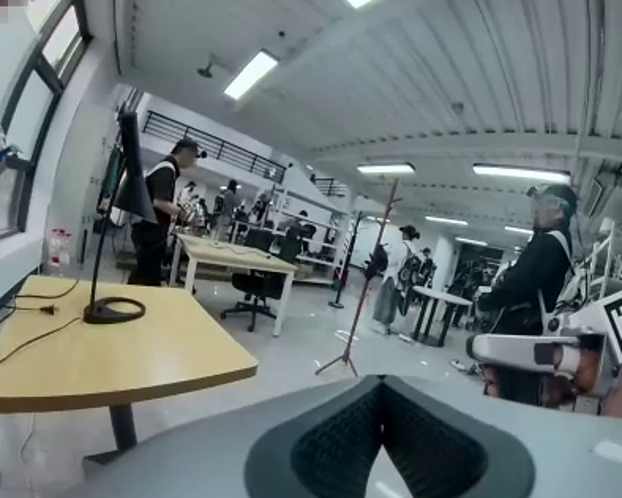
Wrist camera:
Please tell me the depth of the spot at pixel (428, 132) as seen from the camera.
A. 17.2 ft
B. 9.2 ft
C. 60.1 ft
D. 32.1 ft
B. 9.2 ft
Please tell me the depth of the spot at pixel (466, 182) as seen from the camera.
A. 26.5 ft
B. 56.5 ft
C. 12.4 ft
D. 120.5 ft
C. 12.4 ft
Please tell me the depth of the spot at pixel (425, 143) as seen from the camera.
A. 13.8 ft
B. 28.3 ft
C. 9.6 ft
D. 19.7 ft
C. 9.6 ft
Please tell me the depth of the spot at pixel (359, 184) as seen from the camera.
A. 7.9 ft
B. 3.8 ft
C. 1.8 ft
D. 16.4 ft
D. 16.4 ft
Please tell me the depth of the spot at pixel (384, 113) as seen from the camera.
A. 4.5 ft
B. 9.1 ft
B. 9.1 ft
